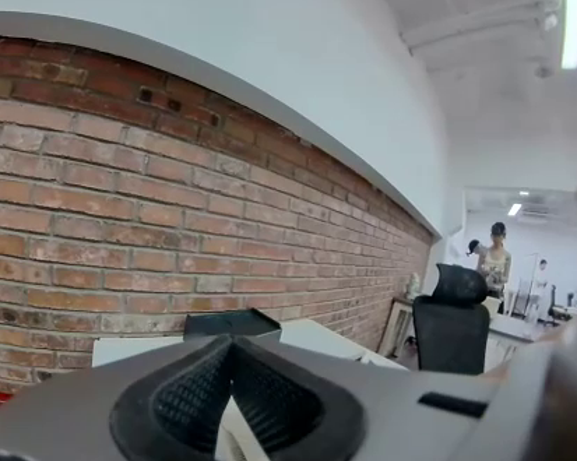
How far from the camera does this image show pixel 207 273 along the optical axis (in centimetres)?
55.6

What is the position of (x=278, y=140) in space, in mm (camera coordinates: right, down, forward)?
(-24, -306, 692)

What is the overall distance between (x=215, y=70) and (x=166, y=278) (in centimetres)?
52.5

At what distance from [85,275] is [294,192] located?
0.69m

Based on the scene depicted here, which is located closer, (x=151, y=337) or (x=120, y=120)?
(x=120, y=120)

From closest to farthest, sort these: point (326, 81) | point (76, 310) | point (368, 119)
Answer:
1. point (76, 310)
2. point (326, 81)
3. point (368, 119)

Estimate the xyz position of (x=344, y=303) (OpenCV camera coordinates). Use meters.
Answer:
(0.309, 0.389, 1.126)

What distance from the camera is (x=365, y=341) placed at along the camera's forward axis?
4.852 feet

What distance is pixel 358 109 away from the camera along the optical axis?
785 mm

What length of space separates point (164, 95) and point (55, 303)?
58.7 cm

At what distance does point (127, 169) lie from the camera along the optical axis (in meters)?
0.38

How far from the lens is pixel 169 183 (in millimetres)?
459

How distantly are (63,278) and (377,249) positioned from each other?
1.48m

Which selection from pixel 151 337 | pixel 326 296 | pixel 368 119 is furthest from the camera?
pixel 326 296

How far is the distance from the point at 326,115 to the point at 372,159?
335 mm

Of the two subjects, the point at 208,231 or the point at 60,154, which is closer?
the point at 60,154

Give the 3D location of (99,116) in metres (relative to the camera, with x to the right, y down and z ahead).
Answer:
(-0.410, -0.271, 0.320)

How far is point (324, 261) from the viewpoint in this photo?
0.94 meters

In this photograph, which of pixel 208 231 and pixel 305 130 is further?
pixel 305 130

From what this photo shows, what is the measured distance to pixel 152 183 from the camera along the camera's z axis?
0.43 meters

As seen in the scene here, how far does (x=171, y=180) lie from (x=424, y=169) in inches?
68.56

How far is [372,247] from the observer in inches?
50.25

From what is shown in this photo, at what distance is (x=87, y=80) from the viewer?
0.919 ft
